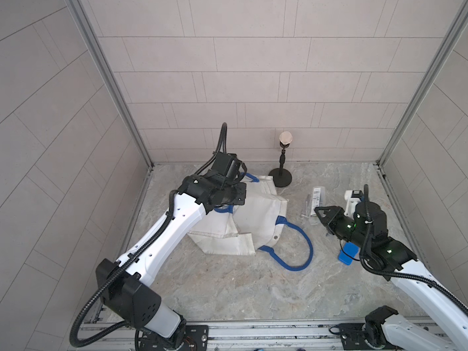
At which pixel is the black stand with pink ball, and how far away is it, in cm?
(285, 138), 94.8 cm
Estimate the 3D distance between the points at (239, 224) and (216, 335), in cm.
37.6
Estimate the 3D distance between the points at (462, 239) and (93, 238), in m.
1.234
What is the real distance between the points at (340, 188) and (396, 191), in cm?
28.4
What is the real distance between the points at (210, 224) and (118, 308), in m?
0.401
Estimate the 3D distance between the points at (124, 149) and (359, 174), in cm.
107.6
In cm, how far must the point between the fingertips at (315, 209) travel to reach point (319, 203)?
2.5
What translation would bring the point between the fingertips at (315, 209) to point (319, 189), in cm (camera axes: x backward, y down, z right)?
-3.3, -6.4, 2.1
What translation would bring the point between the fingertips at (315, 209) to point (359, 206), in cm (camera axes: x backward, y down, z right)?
17.6, -2.7, 6.3
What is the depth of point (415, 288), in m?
0.487
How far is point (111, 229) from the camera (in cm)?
93.1
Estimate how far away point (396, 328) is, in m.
0.598
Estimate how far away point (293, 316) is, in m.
0.788
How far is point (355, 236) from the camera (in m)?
0.629
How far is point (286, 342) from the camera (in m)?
0.739
